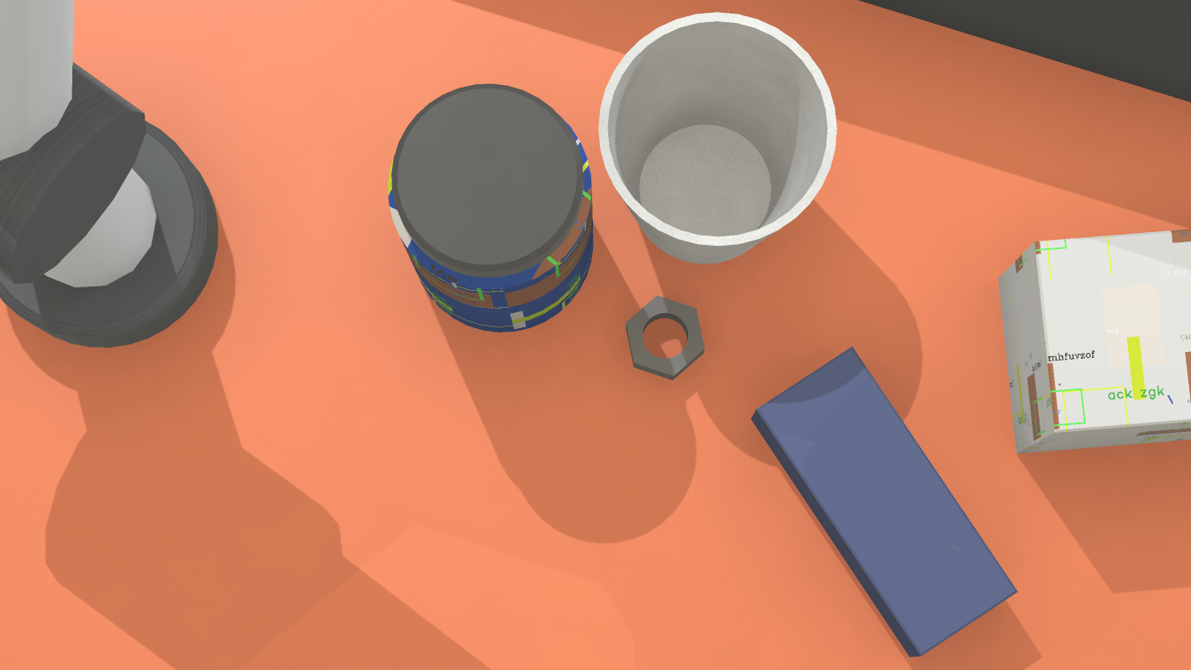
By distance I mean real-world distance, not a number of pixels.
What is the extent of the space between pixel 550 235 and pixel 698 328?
12.6cm

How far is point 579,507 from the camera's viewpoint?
35.76 inches

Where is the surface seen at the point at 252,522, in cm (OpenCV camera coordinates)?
(-12.3, 6.7, 90.8)

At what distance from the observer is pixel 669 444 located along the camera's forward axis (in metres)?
0.911

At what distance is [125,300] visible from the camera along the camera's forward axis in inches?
34.78

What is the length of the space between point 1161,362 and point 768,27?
0.170m

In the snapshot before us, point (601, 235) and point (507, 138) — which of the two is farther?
point (601, 235)

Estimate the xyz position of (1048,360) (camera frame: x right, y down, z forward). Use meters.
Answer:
(0.149, 0.008, 0.835)

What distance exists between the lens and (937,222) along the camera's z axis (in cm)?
92.2

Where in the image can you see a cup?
(716, 133)

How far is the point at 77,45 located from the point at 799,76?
0.906ft

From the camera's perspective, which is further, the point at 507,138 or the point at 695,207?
the point at 695,207

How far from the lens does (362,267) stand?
36.23 inches

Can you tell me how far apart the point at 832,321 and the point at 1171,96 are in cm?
15.0

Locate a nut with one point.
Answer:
(673, 313)

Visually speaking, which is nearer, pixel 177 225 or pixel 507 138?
pixel 507 138

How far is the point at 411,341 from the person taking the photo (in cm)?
91.7

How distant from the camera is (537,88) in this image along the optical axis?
92.9 centimetres

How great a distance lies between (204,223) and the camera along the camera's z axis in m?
0.891
